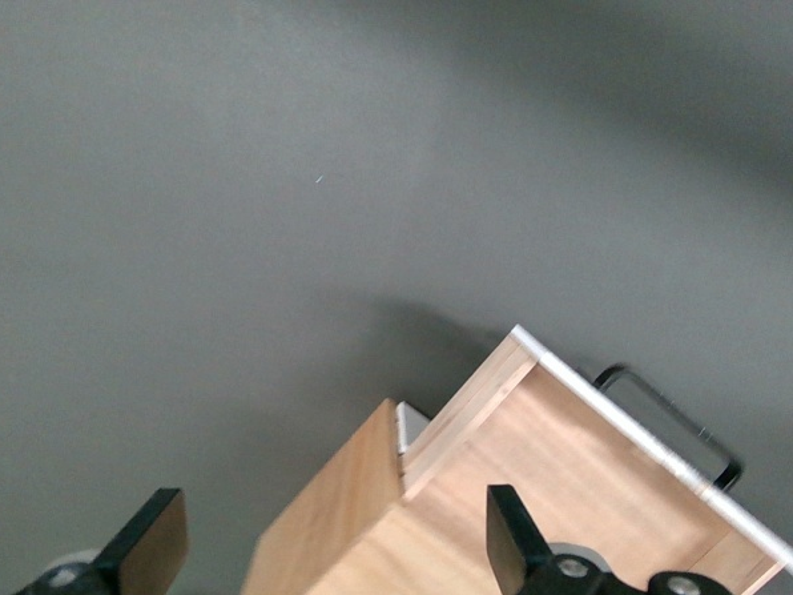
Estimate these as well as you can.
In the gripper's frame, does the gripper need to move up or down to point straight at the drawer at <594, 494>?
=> down
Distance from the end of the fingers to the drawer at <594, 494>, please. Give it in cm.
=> 42.0 cm
